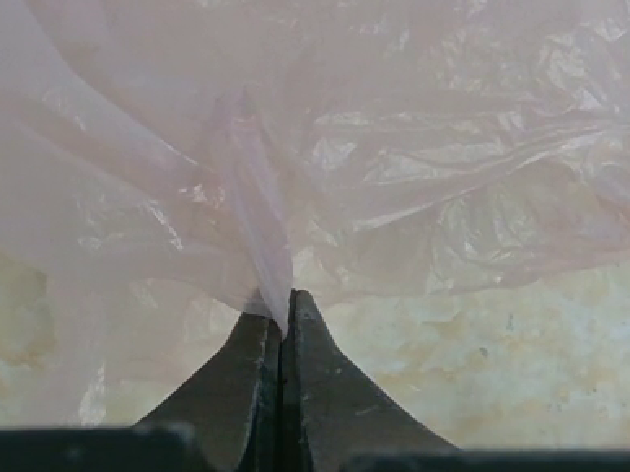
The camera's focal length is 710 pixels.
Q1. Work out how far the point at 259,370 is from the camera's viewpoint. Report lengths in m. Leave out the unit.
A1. 0.10

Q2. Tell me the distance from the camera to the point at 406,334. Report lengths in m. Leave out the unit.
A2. 0.41

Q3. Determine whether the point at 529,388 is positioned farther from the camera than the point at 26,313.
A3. yes

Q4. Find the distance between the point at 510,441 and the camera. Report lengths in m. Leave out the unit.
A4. 0.41

